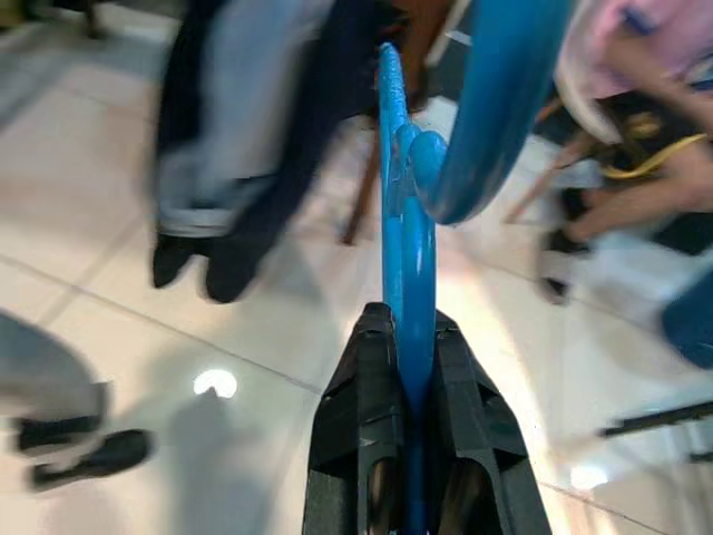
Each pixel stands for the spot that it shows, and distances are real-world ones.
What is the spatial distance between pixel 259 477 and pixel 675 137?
3.507ft

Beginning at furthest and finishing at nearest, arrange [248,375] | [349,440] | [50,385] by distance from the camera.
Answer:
1. [248,375]
2. [50,385]
3. [349,440]

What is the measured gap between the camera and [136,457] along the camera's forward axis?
2.314 feet

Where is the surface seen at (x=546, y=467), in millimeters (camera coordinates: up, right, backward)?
(-409, 376, -890)

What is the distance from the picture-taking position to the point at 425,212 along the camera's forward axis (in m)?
0.073

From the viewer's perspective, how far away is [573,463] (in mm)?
902

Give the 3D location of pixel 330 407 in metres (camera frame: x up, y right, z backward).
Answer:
(-0.023, -0.004, -0.071)

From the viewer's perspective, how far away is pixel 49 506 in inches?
27.18

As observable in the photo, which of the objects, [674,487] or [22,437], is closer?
[22,437]

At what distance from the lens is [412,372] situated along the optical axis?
0.240 feet

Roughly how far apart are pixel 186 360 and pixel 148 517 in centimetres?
26.6

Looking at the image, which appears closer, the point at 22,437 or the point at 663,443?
the point at 22,437

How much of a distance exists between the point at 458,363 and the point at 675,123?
114.2cm

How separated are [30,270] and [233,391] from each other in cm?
49.8

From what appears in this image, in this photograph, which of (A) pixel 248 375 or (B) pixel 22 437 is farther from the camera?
(A) pixel 248 375

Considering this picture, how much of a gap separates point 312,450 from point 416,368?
0.020m

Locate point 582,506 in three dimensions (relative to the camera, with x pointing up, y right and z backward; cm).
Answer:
(-47.0, 43.2, -86.1)

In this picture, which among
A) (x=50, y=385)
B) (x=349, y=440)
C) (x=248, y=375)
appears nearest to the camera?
(x=349, y=440)

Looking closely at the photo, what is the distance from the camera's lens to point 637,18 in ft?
3.051

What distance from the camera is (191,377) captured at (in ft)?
2.805

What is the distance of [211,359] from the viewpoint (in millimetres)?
879

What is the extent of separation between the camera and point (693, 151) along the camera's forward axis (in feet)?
3.008
